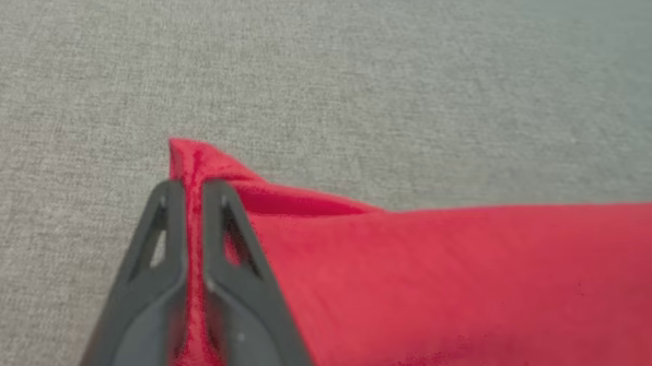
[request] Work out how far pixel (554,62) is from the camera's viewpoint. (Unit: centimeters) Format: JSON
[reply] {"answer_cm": 23.3}
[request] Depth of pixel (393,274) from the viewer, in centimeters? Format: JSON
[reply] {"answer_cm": 13.7}
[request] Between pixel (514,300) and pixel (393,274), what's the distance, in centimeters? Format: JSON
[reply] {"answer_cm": 3.0}
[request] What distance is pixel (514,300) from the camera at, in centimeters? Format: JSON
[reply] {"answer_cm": 14.4}
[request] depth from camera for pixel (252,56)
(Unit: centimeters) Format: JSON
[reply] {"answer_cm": 19.9}
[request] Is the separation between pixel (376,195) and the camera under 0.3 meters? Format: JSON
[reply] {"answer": true}
